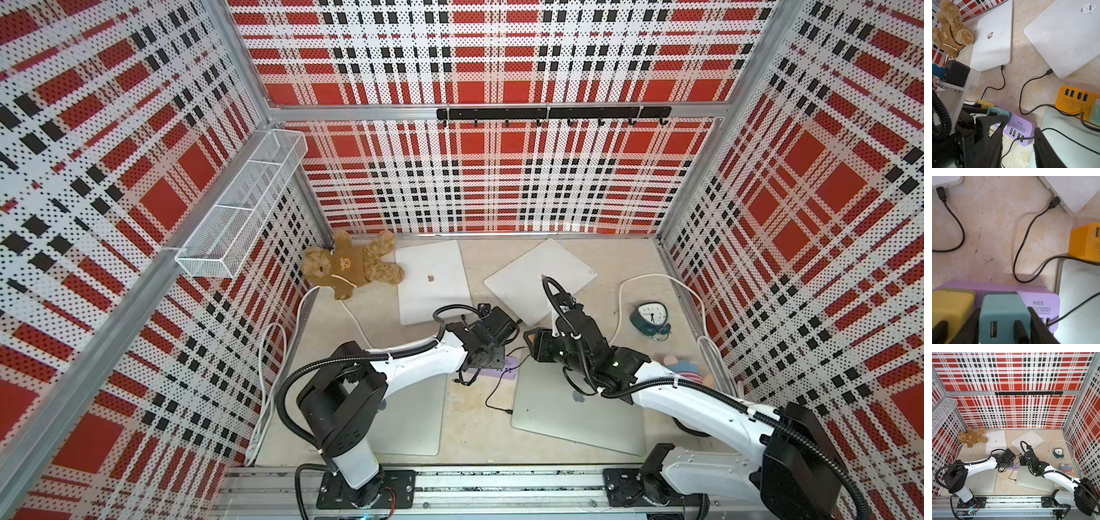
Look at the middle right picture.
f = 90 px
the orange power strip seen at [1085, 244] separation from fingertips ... 14 centimeters
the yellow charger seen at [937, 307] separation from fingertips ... 6 centimeters
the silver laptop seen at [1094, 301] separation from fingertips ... 15 centimeters
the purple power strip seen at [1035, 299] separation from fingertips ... 5 centimeters
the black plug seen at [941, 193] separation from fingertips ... 16 centimeters
